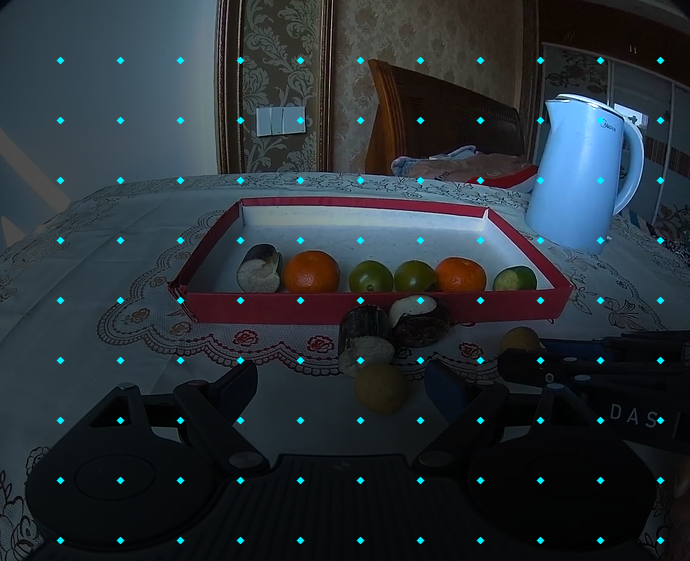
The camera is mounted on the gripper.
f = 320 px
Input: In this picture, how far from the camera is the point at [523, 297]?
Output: Maybe 22.5 centimeters.
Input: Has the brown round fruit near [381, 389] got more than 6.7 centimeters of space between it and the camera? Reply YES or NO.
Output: YES.
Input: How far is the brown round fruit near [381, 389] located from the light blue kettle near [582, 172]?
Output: Roughly 43.6 centimeters.
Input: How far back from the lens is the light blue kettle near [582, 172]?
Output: Roughly 34.9 centimeters.
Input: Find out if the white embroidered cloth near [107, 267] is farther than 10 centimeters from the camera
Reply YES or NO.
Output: YES.
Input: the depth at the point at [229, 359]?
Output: I'd estimate 20.0 centimeters.
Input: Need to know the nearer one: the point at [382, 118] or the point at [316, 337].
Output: The point at [316, 337] is closest.
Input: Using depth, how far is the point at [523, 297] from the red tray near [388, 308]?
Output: roughly 11.2 centimeters
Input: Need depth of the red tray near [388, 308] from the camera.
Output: About 21.5 centimeters from the camera.
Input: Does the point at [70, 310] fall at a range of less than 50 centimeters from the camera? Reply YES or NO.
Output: YES.
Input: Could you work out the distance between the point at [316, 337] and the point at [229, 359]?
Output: Looks like 6.2 centimeters.
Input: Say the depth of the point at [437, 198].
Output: Maybe 51.7 centimeters.
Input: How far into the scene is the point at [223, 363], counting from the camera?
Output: Roughly 19.7 centimeters.
